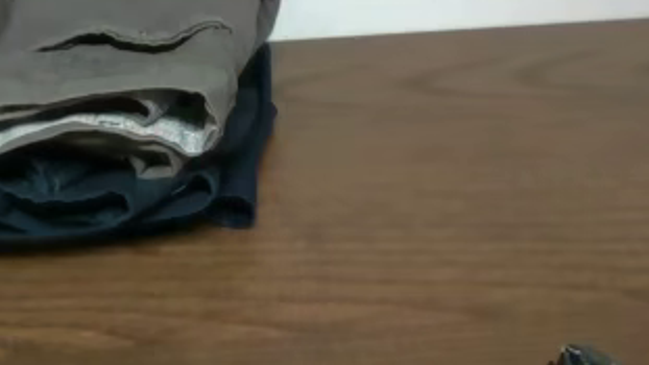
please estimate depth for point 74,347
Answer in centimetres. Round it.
31 centimetres
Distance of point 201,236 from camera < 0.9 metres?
yes
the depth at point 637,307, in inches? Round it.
14 inches
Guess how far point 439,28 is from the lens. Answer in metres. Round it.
0.64 metres
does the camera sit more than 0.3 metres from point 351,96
yes
